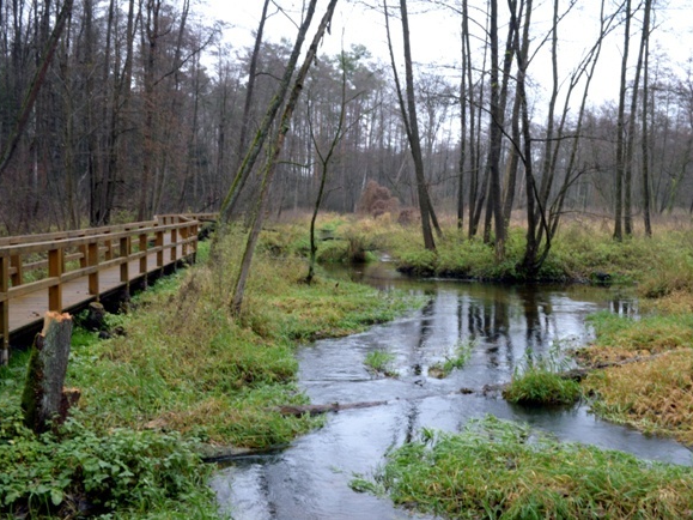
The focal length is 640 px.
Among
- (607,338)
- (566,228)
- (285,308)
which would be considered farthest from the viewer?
(566,228)

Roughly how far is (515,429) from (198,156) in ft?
135

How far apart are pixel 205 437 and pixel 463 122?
2501 centimetres

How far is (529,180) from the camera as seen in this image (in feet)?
64.8

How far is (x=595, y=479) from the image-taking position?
528 centimetres

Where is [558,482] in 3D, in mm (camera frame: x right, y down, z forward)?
(1780, 1866, 5317)

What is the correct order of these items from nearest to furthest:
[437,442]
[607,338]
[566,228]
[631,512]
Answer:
[631,512]
[437,442]
[607,338]
[566,228]

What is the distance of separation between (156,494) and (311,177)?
54.9 meters

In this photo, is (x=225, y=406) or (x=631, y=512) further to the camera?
(x=225, y=406)

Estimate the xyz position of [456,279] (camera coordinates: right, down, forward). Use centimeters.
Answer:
(410, 74, 2364)

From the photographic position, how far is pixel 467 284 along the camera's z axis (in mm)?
22030

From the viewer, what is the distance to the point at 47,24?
20.7 meters

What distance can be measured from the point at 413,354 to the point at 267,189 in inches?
161

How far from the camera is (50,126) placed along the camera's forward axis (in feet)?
97.6

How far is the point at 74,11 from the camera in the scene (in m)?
26.0

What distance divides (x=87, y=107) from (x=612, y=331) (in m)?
19.6

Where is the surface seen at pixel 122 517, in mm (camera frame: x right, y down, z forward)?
(-1640, 1882, 4701)

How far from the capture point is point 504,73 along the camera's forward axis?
57.6 feet

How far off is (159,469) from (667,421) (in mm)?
5884

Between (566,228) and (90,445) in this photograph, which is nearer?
(90,445)

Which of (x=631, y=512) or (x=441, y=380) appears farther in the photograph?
(x=441, y=380)

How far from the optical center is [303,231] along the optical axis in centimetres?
3286

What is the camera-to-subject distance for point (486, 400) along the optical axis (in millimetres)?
8690
